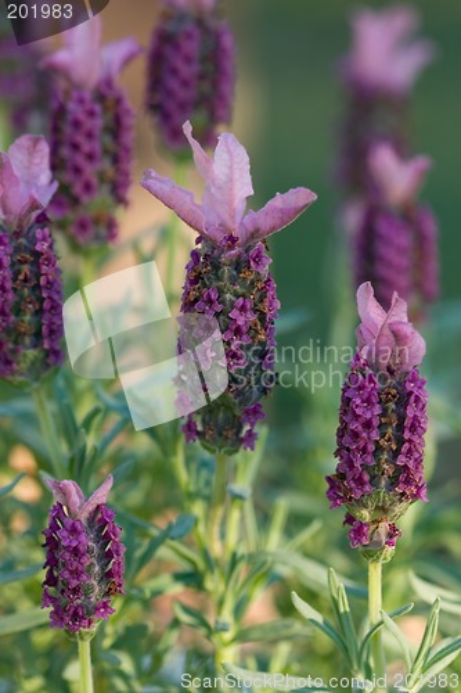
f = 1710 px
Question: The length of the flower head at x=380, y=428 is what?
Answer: 1.3 in

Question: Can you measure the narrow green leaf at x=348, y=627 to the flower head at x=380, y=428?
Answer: 1.3 in

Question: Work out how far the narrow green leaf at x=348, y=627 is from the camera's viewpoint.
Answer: 9.1 in

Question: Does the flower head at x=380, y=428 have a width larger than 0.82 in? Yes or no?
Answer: no

